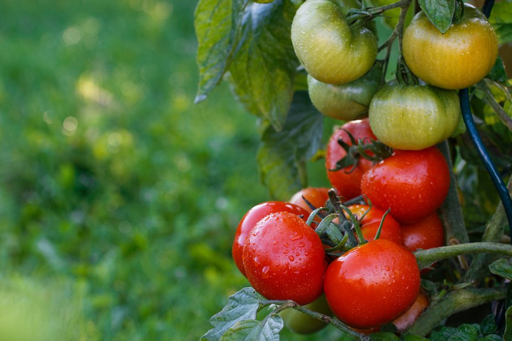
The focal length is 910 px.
Query: For a two-finger grasp, how wide is the green tomato at 413,116?
a) 0.131 m
b) 0.066 m
Result: b)
Query: How wide does the hand have to open to take the unripe green tomato at 451,50?
a) 0.132 m
b) 0.066 m
Result: b)
Query: What width must the gripper clear to close on the ripe red tomato at 372,284?
a) 0.043 m
b) 0.065 m
Result: b)
Query: Find the depth of the ripe red tomato at 372,284.
a) 2.552 m
b) 0.616 m
c) 1.254 m
Result: b)
Query: Along the viewing direction, how far away is the unripe green tomato at 451,50?
a) 0.310 m
b) 0.151 m
c) 1.301 m
d) 0.635 m
Result: d)
Query: please estimate depth for the green tomato at 413,116
a) 1.069 m
b) 0.657 m
c) 1.739 m
Result: b)
